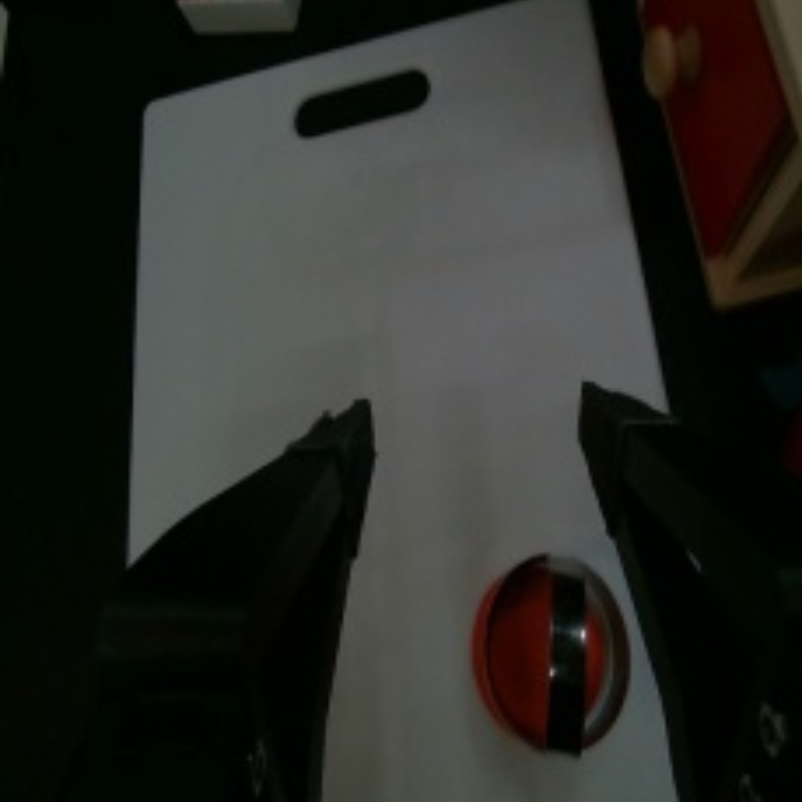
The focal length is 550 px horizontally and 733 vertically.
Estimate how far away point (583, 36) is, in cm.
28.4
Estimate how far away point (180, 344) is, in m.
0.276
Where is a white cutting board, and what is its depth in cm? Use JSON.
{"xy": [460, 264], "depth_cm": 26.5}
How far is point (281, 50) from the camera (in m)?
0.308
